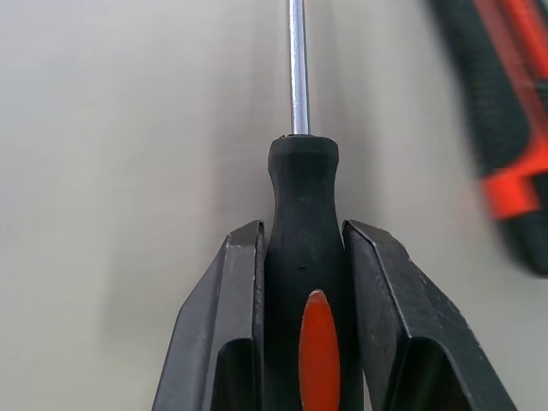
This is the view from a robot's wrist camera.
- am i right that the surface at (220, 357) is further from camera than the surface at (333, 179)
= Nope.
- Who's closer to the camera, the screwdriver located at (304, 271) or the surface at (340, 14)?
= screwdriver located at (304, 271)
- What's the range from the camera to the surface at (147, 281)? Give it in cm. Just the number.
= 9.7
- Between the screwdriver located at (304, 271) and the surface at (340, 14), what's the distance? Give it in cm. Just the number.
= 9.1
- closest to cam between the surface at (418, 53) and the surface at (347, 359)?
= surface at (347, 359)
- I want to know how far the surface at (380, 150) is from the camera. Give it in cm. Just the number.
= 11.3
- Estimate the true distance between the surface at (418, 53) and the surface at (220, 357). Give it in cm. Just the number.
= 11.4
- need distance the surface at (333, 179) to the surface at (147, 281)
Give it in cm. Just the number.
= 5.5
